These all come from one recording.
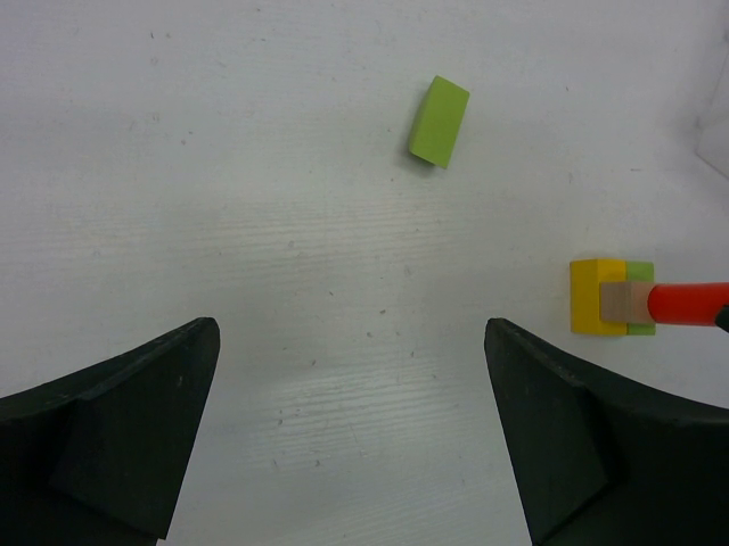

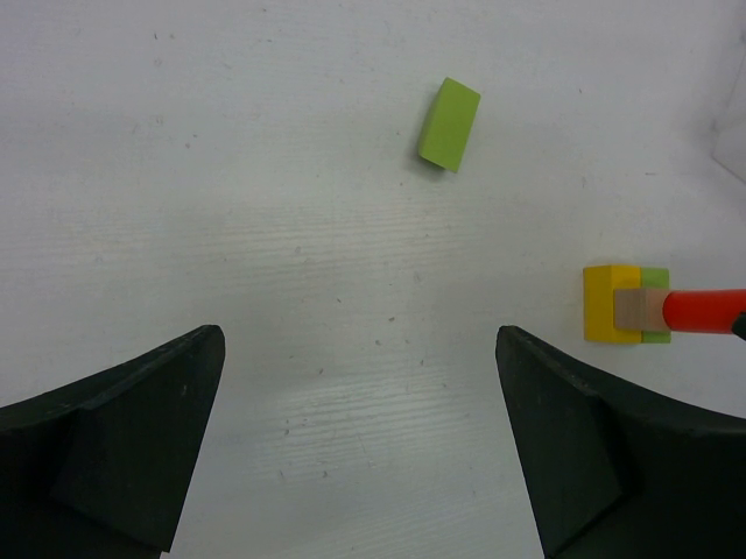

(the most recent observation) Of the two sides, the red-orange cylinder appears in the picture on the right.
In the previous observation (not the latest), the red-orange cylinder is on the right.
